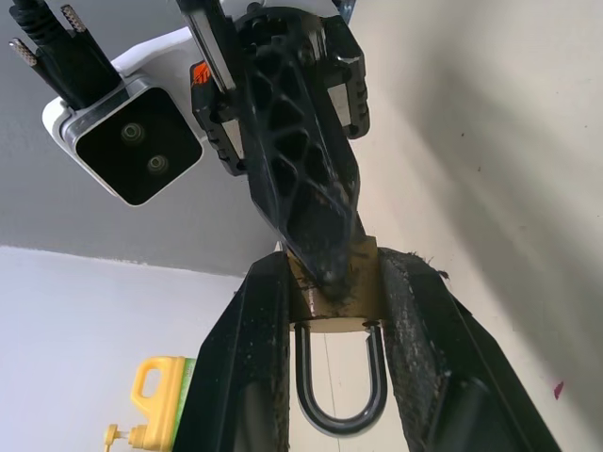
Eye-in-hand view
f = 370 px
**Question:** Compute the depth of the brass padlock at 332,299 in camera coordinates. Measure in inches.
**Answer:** 3.3 inches

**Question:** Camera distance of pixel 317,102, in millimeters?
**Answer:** 98 millimeters

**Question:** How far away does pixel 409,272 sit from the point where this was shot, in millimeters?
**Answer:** 76 millimeters

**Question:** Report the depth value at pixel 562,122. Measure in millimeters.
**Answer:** 152 millimeters

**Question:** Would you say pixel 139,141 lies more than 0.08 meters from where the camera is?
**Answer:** Yes

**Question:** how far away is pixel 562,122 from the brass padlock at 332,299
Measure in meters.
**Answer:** 0.136 meters

